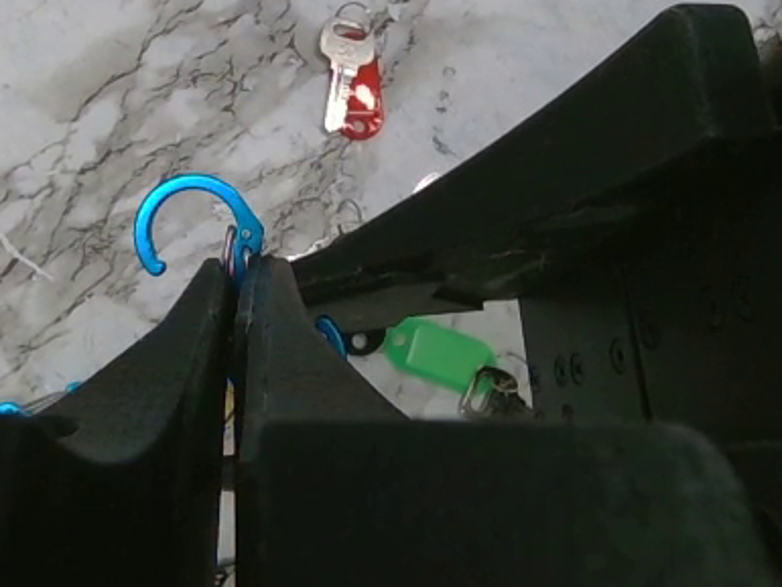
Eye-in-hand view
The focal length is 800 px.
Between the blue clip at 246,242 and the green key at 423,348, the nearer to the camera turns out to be the blue clip.
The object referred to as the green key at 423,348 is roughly 1.5 in long.
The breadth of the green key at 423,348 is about 0.9 in.
